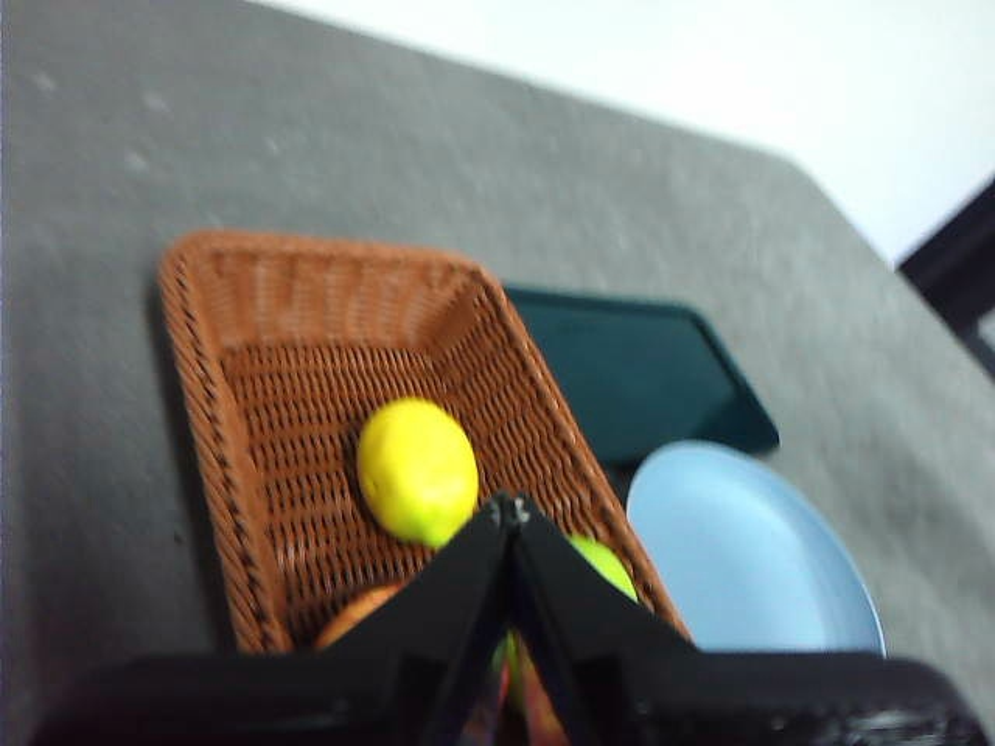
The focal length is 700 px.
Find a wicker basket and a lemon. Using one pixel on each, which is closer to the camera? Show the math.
Wicker basket: at (235, 358), depth ≈ 37.8 cm
Lemon: at (417, 471), depth ≈ 32.6 cm
Comparison: 32.6 < 37.8
Answer: lemon
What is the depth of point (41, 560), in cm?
28.6
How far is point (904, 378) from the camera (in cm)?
80.3
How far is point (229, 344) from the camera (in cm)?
37.9
